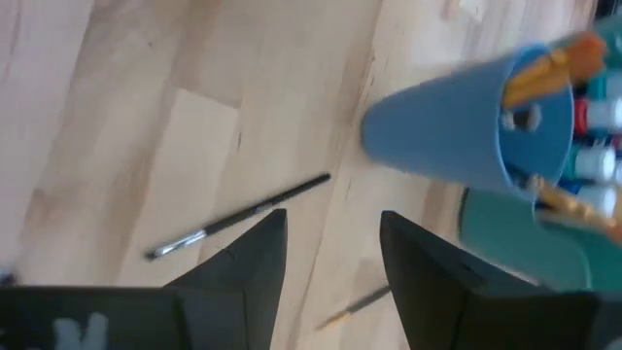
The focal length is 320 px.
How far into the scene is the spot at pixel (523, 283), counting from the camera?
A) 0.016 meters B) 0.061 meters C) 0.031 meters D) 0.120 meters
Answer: B
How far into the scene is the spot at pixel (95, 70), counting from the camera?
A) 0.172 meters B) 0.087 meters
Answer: A
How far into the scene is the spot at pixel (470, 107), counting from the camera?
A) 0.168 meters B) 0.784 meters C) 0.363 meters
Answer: A
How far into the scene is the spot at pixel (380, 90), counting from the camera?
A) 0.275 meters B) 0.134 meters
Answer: A
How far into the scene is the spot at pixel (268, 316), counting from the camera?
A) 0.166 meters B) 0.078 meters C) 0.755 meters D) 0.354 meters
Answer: B
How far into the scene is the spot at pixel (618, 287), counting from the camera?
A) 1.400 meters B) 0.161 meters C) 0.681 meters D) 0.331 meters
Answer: D
